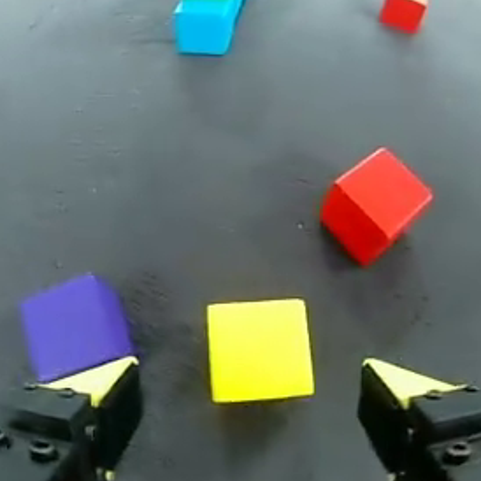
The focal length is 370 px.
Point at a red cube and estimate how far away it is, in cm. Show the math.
Location: (378, 197)
Opposite edges: (344, 175), (401, 233)
Apparent size = √((401 - 344)² + (233 - 175)²) = 81 px
Real size ≈ 3.1 cm
Distance = focal length · real size / apparent size = 370 · 3.1 / 81 = 14.2 cm
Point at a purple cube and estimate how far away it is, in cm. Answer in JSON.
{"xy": [74, 320], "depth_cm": 11.0}
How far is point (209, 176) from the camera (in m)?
0.169
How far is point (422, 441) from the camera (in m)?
0.064
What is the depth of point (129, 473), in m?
0.111
